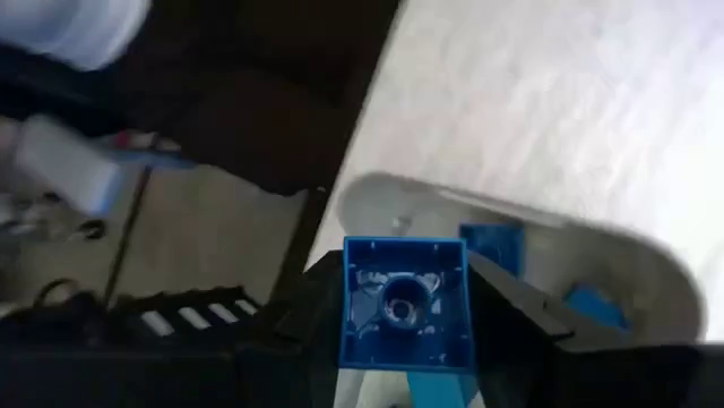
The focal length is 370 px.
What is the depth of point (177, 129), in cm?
72.0
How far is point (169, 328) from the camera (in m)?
0.407
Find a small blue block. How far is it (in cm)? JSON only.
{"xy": [405, 313], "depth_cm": 9.3}
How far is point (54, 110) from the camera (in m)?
0.711
